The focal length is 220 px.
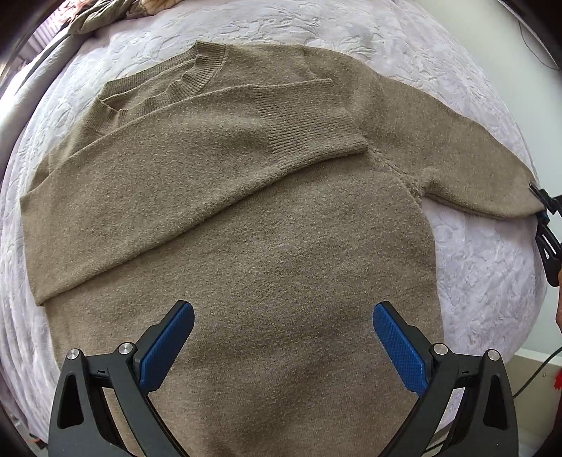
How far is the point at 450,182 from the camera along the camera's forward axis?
14.4 cm

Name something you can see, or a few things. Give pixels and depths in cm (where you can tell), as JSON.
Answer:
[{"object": "sweater", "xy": [246, 218], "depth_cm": 14.1}, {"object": "white bedspread", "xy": [485, 281]}]

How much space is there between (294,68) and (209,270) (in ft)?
0.624

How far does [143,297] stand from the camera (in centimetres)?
12.5

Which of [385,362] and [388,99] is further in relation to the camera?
[388,99]

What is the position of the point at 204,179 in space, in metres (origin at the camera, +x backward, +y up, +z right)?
(-0.139, 0.040, -0.054)

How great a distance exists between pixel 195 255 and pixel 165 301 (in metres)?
0.038

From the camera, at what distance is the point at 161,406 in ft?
0.357

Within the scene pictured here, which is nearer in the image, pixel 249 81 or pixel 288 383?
pixel 288 383

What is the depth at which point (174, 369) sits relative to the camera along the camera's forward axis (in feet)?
0.385

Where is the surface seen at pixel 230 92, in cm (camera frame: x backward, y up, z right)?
(-14.2, 11.7, -4.2)

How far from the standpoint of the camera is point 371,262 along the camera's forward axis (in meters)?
0.136

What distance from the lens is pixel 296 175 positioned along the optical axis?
0.147 m

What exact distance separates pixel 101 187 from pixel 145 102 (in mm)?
87

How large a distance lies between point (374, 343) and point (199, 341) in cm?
11.8

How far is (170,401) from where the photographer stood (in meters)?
0.110

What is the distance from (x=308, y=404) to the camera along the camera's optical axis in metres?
0.119
